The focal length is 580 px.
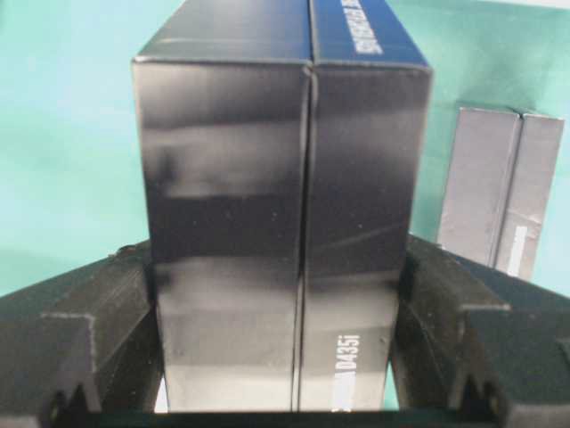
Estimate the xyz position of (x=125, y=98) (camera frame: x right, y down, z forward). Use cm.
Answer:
(-11.9, -9.3, 44.2)

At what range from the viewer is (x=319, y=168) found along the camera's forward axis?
10.5 cm

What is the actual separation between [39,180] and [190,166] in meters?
0.416

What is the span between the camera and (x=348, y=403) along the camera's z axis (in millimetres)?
137

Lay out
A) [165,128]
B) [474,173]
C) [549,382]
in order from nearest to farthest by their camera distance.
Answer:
1. [549,382]
2. [165,128]
3. [474,173]

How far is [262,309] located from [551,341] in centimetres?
5.8

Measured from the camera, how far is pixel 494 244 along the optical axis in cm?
32.2

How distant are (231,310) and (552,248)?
1.116 ft

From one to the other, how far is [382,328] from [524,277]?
0.745ft

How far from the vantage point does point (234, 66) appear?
94 mm

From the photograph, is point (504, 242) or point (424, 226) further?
point (424, 226)

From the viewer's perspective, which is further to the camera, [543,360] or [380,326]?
[380,326]

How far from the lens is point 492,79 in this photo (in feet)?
1.266

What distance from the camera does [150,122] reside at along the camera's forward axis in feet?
0.325

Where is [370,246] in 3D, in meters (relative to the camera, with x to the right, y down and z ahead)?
(0.018, 0.005, 0.115)

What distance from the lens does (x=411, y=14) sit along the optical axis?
0.389 metres

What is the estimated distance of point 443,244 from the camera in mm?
330

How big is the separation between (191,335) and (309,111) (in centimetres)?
5.6

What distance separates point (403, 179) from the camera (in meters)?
0.107

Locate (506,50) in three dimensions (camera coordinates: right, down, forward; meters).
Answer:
(0.147, -0.112, 0.380)

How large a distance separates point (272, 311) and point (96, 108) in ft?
1.226

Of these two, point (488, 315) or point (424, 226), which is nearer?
point (488, 315)

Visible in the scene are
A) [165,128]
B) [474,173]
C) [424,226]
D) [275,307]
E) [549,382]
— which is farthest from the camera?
[424,226]
